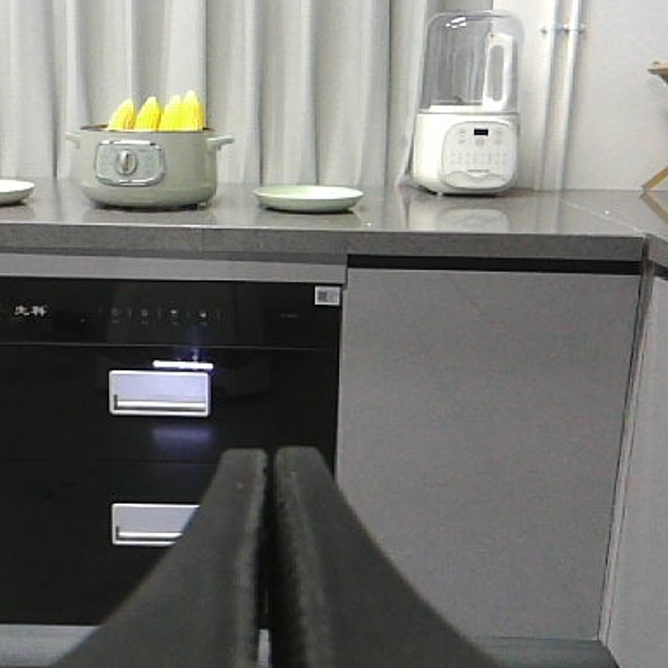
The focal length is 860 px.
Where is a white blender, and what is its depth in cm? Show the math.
Location: (468, 118)
Edges: (464, 192), (469, 12)
Apparent size = sqrt((469 - 464)**2 + (192 - 12)**2) = 180 px
Real size ~ 37.5 cm
Distance from the camera = focal length * real size / apparent size = 860 * 37.5 / 180 = 179.2 cm
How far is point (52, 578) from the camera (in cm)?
150.7
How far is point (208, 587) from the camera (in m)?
0.074
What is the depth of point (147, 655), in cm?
6.9
